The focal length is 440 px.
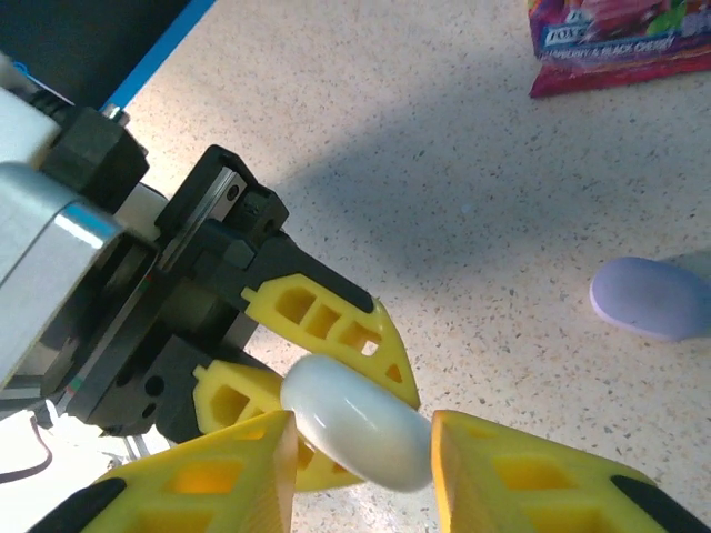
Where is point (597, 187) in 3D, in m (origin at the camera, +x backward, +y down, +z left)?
(-0.290, -0.056, -0.161)

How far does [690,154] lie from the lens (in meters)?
0.27

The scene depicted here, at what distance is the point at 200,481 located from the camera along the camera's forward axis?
0.238ft

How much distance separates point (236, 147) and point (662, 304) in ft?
1.28

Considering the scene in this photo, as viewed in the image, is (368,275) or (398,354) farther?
(368,275)

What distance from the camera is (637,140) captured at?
0.946 ft

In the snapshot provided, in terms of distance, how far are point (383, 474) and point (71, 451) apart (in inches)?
17.13

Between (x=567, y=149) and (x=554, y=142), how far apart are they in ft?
0.03

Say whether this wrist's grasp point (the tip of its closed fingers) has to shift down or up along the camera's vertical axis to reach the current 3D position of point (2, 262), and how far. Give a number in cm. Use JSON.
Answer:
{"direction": "up", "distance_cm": 3.6}

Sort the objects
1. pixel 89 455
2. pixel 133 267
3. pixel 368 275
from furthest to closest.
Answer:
pixel 89 455
pixel 368 275
pixel 133 267

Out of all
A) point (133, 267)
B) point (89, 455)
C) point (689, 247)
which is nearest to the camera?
point (133, 267)

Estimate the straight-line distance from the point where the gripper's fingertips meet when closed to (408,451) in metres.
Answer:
0.02

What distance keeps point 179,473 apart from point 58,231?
4.5 centimetres

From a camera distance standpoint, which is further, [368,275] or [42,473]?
[42,473]

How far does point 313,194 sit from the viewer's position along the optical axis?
38.8 centimetres

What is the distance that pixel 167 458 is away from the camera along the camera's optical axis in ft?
0.23

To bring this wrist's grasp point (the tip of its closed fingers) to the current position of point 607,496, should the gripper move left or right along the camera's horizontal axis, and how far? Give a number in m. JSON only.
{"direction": "right", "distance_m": 0.032}

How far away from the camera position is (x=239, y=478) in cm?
6.4

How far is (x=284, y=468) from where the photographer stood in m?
0.08

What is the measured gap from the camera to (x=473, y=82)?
1.164 ft

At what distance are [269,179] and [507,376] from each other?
0.28 meters

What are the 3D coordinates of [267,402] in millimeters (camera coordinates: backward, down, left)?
(-127, 39, 26)

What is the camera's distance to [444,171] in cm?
34.1

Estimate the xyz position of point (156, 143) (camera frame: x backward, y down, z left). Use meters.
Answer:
(-0.510, -0.150, 0.237)

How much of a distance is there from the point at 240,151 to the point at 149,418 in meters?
0.35

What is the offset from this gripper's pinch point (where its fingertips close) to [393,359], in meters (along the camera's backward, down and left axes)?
(-0.040, -0.008, -0.010)

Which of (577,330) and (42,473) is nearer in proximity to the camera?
(577,330)
